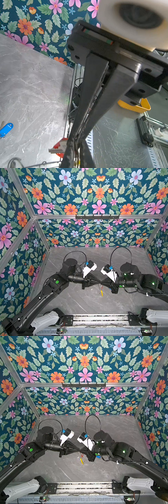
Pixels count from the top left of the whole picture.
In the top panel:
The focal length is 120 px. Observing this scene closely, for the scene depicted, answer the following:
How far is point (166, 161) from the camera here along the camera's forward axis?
645 mm

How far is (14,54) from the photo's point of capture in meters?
0.568

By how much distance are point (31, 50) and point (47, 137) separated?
18.39 inches

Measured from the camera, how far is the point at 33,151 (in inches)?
14.47

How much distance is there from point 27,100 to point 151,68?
1.507ft

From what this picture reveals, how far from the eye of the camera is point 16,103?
430mm

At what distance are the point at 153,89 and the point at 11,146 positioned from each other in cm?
40.6

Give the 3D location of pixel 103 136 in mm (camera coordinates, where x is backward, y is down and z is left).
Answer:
(-540, 224, -88)

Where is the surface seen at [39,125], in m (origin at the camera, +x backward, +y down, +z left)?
(-0.423, 0.144, 0.167)

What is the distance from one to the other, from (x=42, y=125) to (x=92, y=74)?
0.392 metres

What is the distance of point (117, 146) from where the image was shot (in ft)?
1.797

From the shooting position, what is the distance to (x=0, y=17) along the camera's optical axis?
2.033 feet

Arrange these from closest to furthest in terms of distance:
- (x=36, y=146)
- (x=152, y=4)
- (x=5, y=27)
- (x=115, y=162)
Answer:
(x=152, y=4), (x=36, y=146), (x=115, y=162), (x=5, y=27)

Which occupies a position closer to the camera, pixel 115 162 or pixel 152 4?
pixel 152 4

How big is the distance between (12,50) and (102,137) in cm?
60.0

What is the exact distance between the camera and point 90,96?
107mm

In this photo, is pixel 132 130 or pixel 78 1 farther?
pixel 132 130

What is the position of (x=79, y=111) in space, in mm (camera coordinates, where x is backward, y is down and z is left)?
(-106, 23, 4)

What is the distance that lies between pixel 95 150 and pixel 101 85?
440mm

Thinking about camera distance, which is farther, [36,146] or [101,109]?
[36,146]

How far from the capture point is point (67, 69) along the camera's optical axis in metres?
0.710

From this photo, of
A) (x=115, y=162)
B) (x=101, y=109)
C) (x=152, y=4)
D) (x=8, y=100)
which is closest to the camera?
(x=152, y=4)

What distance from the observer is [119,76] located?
102 mm
